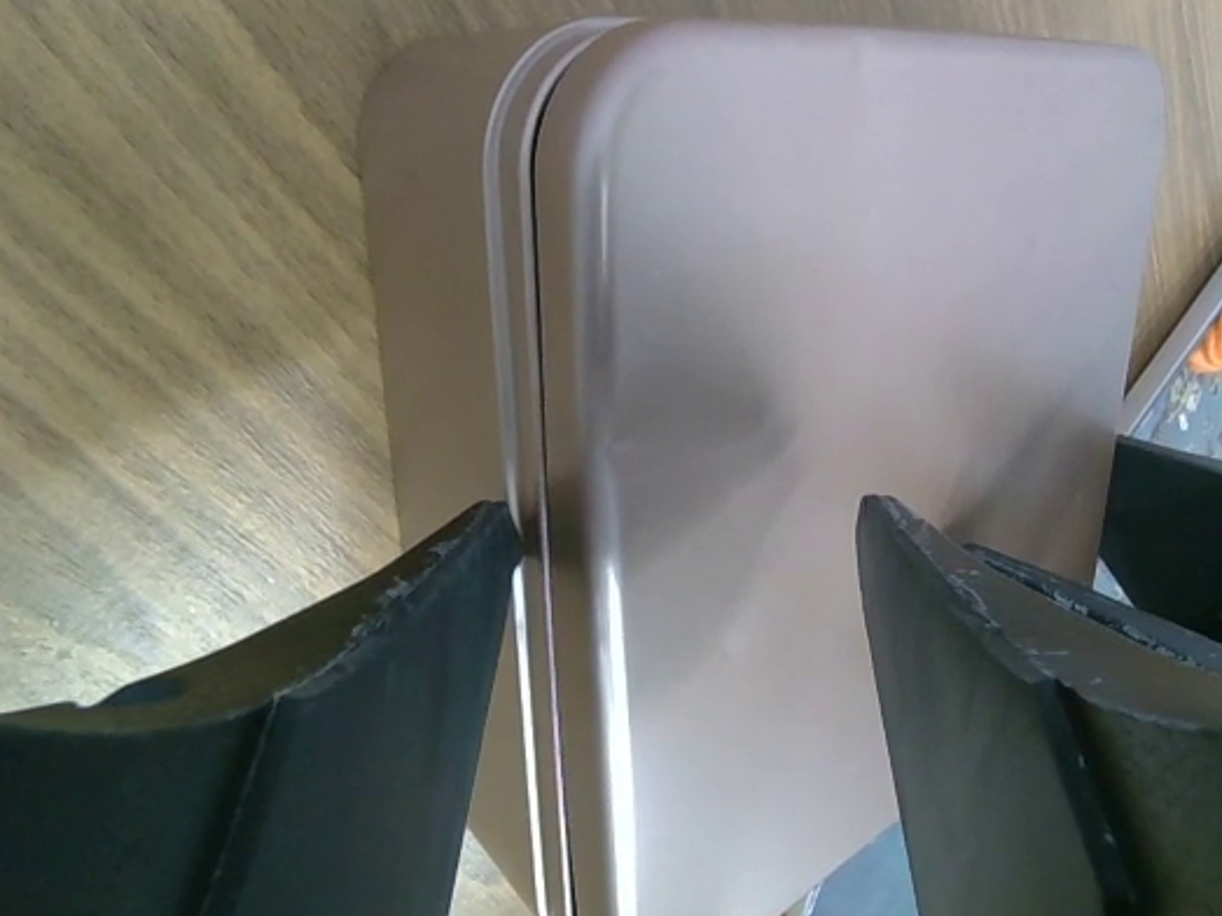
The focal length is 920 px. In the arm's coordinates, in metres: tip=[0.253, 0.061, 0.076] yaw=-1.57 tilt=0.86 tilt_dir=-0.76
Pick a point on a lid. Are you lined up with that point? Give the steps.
Lid: at (837, 258)
Going straight down, the gripper lands at: (681, 519)
Error right in the image ≈ 0.035 m
Error up in the image ≈ 0.039 m
Image right, in the arm's axes = (cos(yaw), sin(yaw)) = (cos(-1.57), sin(-1.57)) = (0.001, -1.000)
Image up, in the arm's axes = (-sin(yaw), cos(yaw)) = (1.000, 0.001)
Move = error right * image right + error up * image up = 0.035 * (0.001, -1.000) + 0.039 * (1.000, 0.001) = (0.039, -0.035) m
Goal = tip + move = (0.253, 0.061) + (0.039, -0.035) = (0.292, 0.026) m
Length of the move = sqrt(0.039^2 + (-0.035)^2) = 0.052 m
Lined up (within 0.02 m)? 0.052 >= 0.02, so no
